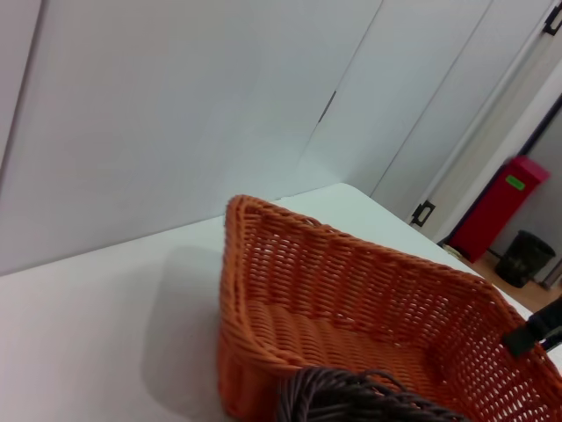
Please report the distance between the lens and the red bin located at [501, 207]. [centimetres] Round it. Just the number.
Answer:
299
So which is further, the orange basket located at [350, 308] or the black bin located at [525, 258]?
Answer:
black bin
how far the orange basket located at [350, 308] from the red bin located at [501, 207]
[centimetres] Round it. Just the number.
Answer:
271
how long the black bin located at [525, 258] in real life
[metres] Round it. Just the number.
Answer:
0.31
